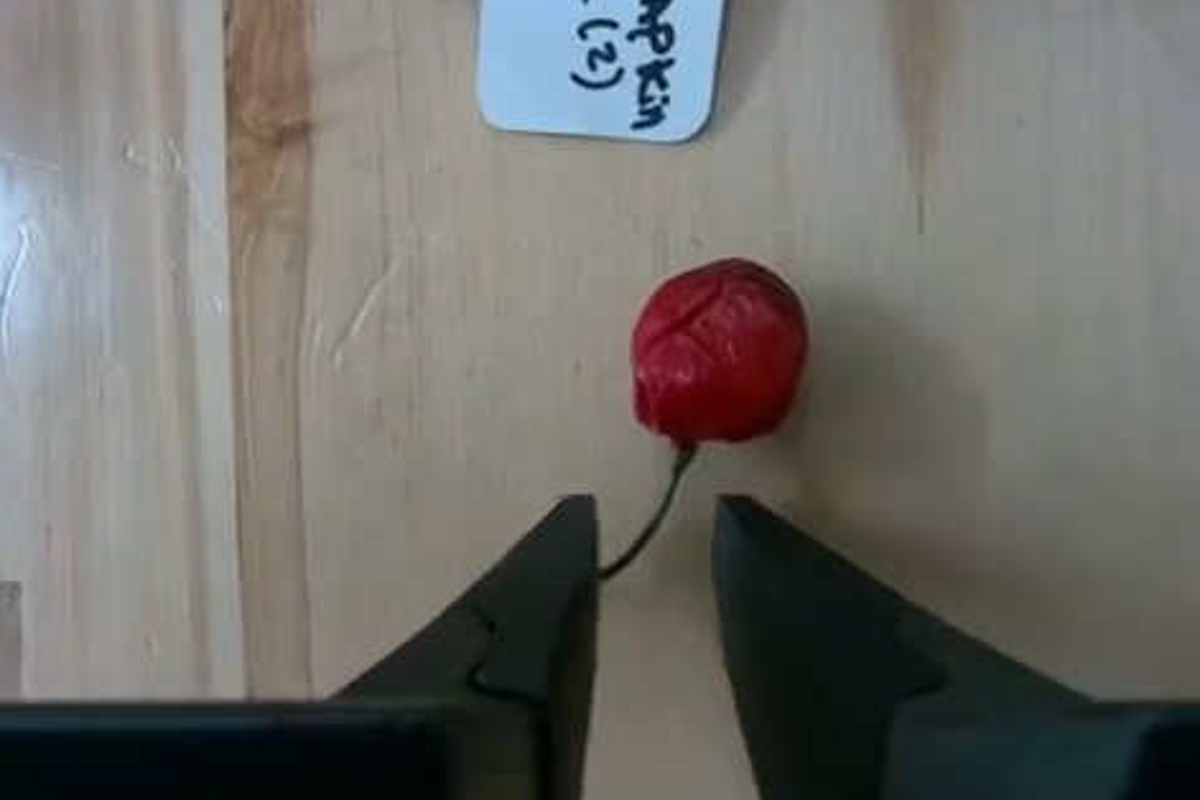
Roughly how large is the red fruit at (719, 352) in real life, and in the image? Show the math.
Physical span ≈ 2.2 cm
Endpoints: (719, 263), (719, 439)
Span in the image = 439 − 263 = 176 px
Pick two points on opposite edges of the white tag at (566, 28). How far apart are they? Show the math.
Physical span ≈ 3.6 cm
Endpoints: (480, 24), (719, 37)
Span in the image = √((719 − 480)² + (37 − 24)²) = 239 px
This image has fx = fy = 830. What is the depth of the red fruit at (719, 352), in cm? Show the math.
Distance = focal length × physical span / span in the image = 830 × 2.2 / 176 = 10.4 cm
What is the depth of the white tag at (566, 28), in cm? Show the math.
Distance = focal length × physical span / span in the image = 830 × 3.6 / 239 = 12.5 cm
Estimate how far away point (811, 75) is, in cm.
11.3
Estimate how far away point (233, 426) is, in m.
0.13
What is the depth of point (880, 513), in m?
0.11
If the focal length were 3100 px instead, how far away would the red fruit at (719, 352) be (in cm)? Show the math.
Distance = focal length × physical span / span in the image = 3100 × 2.2 / 176 = 38.8 cm
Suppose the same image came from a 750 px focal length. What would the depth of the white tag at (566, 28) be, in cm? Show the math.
Distance = focal length × physical span / span in the image = 750 × 3.6 / 239 = 11.3 cm
